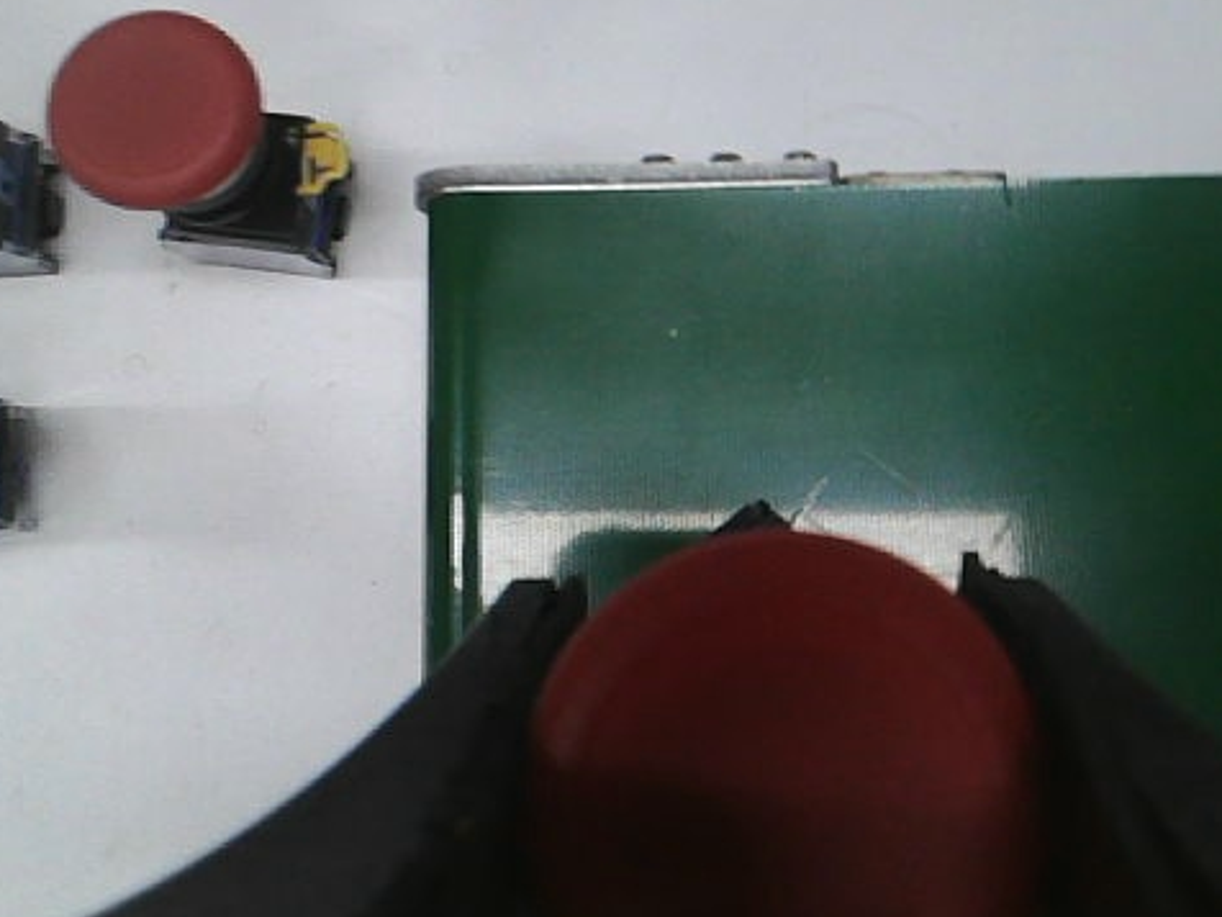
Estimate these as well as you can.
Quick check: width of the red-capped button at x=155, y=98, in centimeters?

3.7 centimeters

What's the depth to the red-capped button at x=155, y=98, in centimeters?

23.2 centimeters

